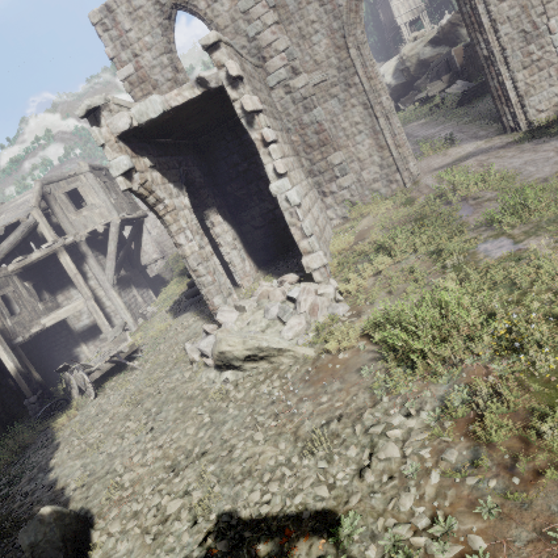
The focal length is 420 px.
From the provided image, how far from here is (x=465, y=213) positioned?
1031 centimetres

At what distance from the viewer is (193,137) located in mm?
14742

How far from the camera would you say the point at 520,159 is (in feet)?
38.8

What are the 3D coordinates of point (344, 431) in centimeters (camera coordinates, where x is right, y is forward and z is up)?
(88, 577, -208)

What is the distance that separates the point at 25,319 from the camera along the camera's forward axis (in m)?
17.3

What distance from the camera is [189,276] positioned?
62.6ft

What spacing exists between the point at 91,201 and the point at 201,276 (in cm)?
1101

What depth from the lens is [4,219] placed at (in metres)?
17.6

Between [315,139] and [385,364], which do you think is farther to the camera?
[315,139]

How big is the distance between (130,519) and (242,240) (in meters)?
10.8

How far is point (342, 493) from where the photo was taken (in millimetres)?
4871

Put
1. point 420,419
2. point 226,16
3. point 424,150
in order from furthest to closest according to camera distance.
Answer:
point 424,150, point 226,16, point 420,419

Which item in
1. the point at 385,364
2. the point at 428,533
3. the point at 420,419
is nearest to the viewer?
the point at 428,533

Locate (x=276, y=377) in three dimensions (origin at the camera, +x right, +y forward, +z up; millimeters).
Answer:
(-67, 7939, -1865)

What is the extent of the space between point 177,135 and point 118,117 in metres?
3.40

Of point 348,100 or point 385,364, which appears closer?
point 385,364

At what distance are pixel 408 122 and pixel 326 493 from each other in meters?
27.8

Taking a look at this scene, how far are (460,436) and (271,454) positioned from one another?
2.59m

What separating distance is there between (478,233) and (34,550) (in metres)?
9.61

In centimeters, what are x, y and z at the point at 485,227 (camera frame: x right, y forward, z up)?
(429, 906, 107)

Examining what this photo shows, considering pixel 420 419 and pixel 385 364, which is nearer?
pixel 420 419

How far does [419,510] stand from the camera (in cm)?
423

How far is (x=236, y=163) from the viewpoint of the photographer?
15.6 metres
